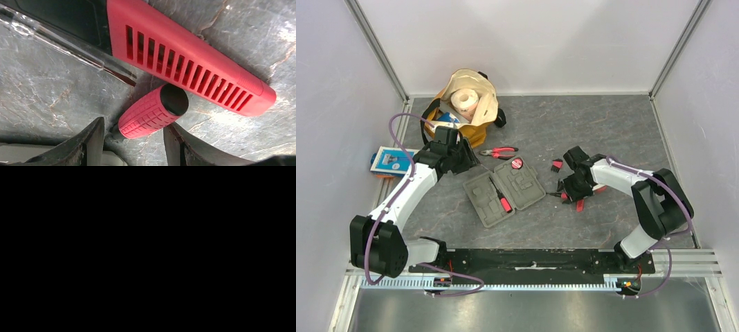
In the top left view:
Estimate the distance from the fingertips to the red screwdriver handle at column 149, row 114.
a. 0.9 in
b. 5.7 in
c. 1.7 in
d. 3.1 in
c.
